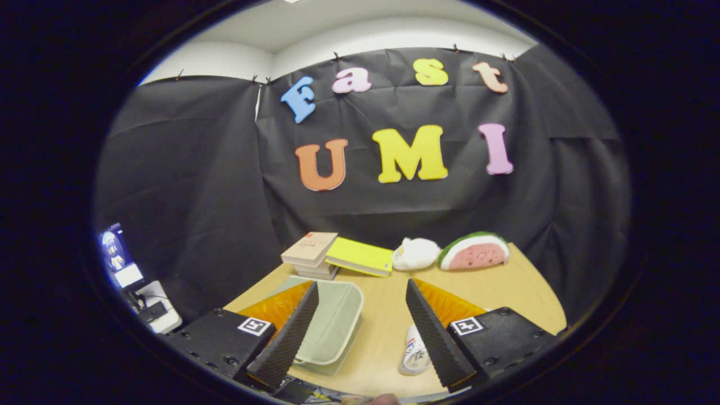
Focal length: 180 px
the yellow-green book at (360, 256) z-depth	0.670 meters
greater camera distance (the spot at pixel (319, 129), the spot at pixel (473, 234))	the spot at pixel (319, 129)
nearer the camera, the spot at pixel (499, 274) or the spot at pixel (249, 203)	the spot at pixel (499, 274)
